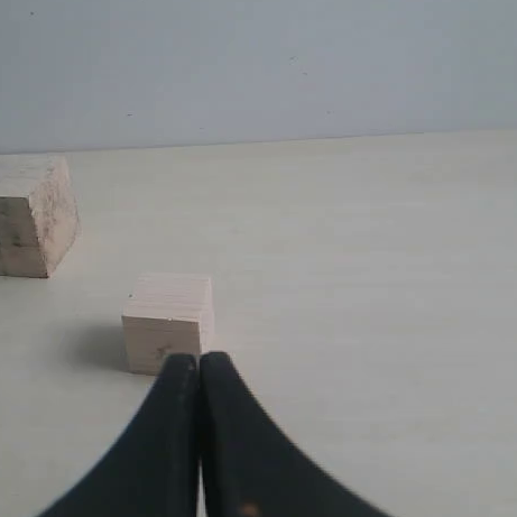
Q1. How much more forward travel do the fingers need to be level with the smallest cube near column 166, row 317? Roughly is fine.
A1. about 20 centimeters

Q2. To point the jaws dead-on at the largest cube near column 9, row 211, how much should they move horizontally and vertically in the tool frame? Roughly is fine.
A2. 14 centimeters left and 6 centimeters down

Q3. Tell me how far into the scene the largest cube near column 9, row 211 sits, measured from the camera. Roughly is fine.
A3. about 43 centimeters

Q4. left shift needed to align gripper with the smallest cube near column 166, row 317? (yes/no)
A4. yes

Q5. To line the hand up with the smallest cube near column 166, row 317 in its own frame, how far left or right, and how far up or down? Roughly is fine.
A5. 1 centimeter left, then 9 centimeters down

